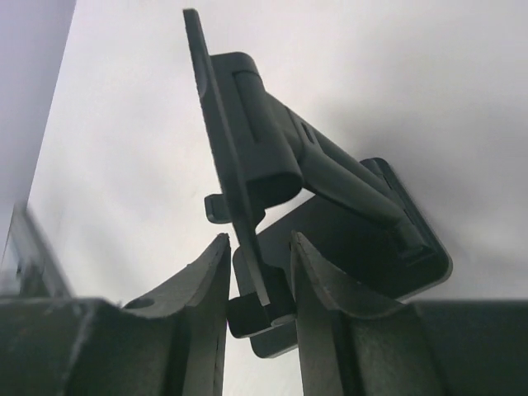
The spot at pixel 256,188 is 5 inches above the tabletop.
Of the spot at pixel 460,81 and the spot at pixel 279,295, the spot at pixel 279,295 is higher.
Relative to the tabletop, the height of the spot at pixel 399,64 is 0 inches.
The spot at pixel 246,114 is 5 inches above the tabletop.
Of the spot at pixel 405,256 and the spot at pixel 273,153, the spot at pixel 273,153 is higher.
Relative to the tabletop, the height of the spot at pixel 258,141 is 5 inches.
